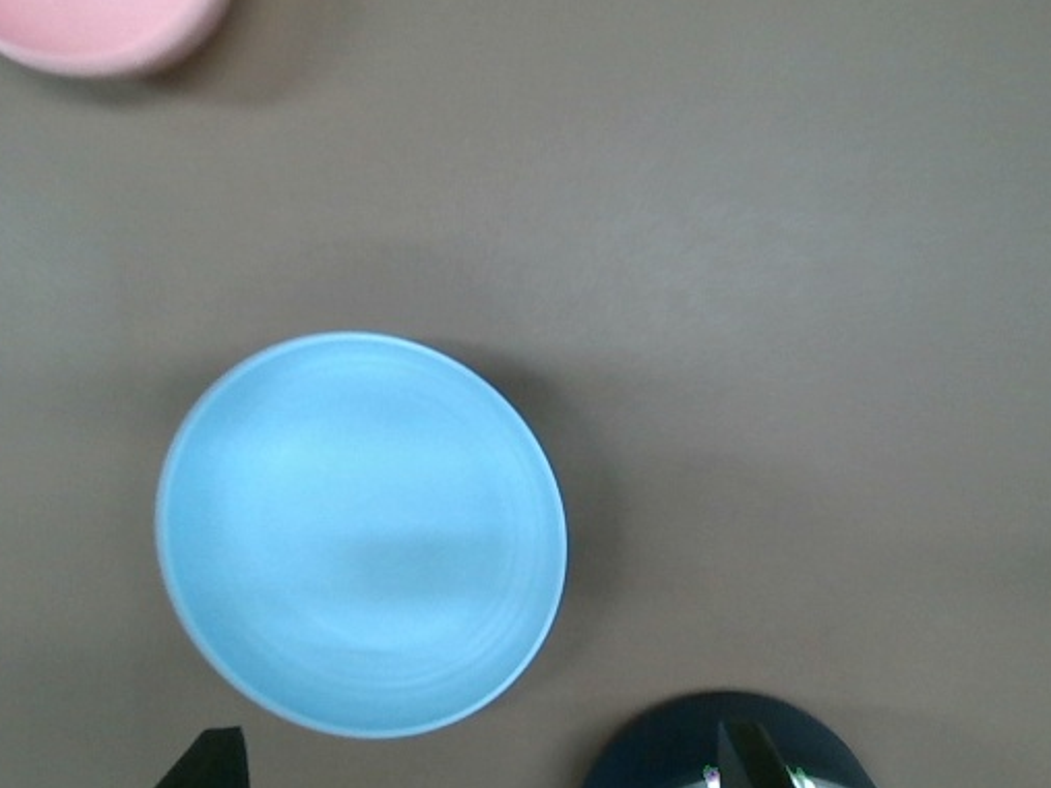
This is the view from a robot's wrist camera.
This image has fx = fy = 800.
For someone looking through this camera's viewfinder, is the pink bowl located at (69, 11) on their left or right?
Left
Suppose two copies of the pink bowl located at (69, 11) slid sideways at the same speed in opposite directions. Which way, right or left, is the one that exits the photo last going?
Right
